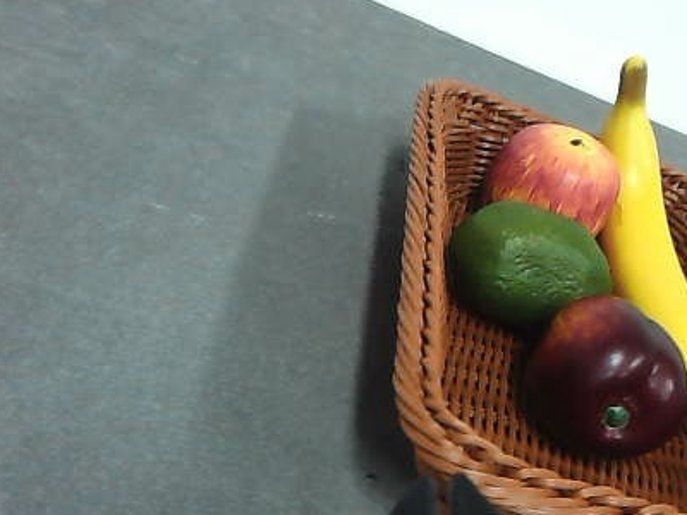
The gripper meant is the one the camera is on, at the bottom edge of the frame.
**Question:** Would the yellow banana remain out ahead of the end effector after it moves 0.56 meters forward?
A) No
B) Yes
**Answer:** A

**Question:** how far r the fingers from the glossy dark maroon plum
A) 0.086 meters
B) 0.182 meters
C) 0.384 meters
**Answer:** B

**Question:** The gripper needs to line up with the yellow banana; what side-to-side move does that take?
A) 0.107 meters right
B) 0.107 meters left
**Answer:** A

